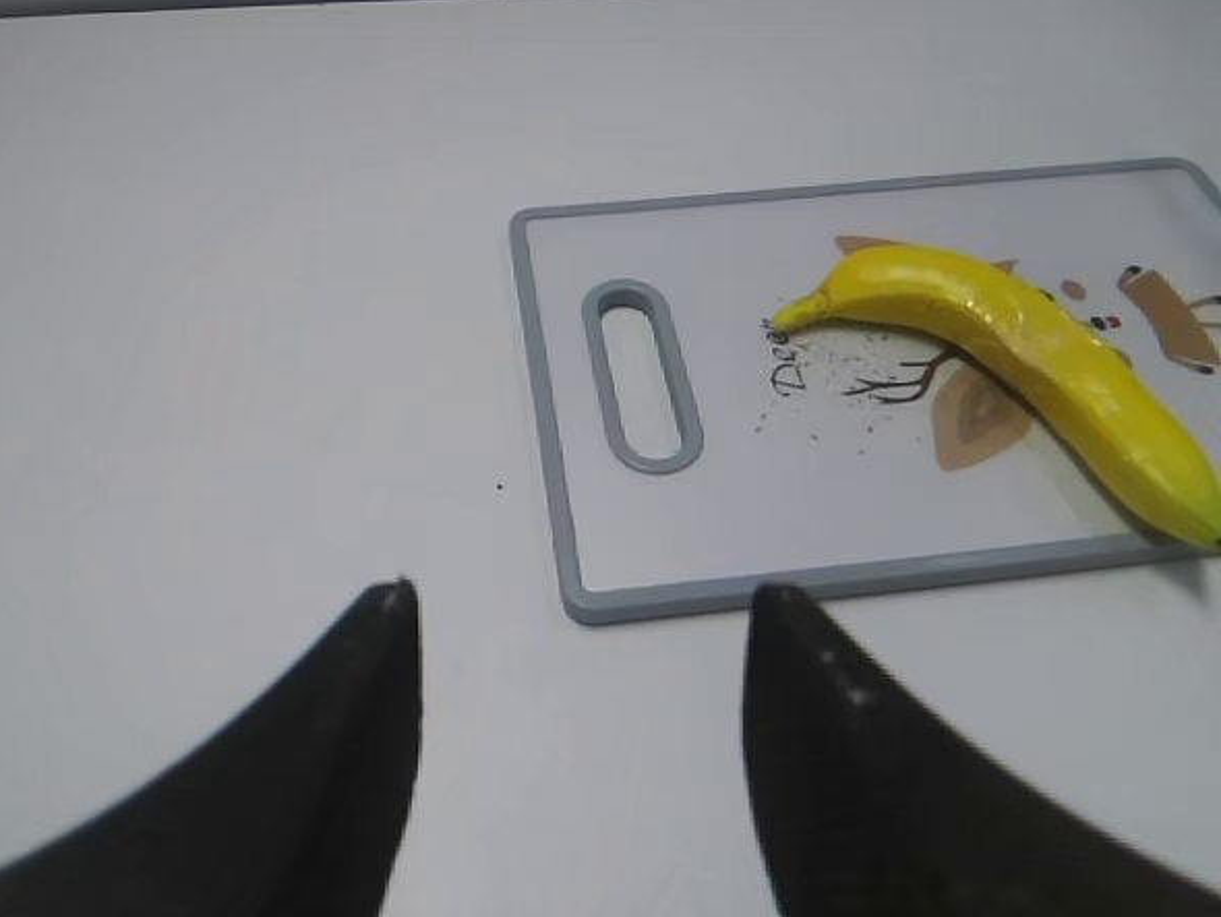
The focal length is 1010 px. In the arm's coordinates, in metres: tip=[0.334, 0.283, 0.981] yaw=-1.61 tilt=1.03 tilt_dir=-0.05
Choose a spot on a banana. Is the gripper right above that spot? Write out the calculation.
Banana: pixel (957, 297)
Going straight down, the gripper lands: below the image
Error right in the image ≈ 0.165 m
Error up in the image ≈ 0.249 m
Image right, in the arm's axes = (cos(yaw), sin(yaw)) = (cos(-1.61), sin(-1.61)) = (-0.039, -0.999)
Image up, in the arm's axes = (-sin(yaw), cos(yaw)) = (0.999, -0.039)
Move = error right × image right + error up × image up = 0.165 × (-0.039, -0.999) + 0.249 × (0.999, -0.039) = (0.242, -0.175) m
Goal = tip + move = (0.334, 0.283) + (0.242, -0.175) = (0.576, 0.108) m
Length of the move = √(0.242² + (-0.175)²) = 0.299 m
Lined up (within 0.02 m)? 0.299 ≥ 0.02, so no
